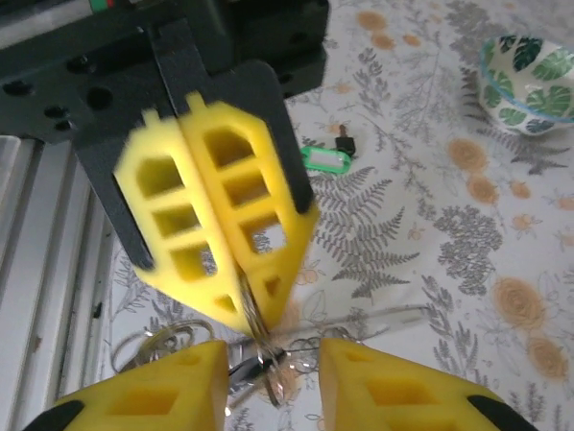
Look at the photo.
fingertips to the leaf-patterned bowl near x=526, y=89	0.448 m
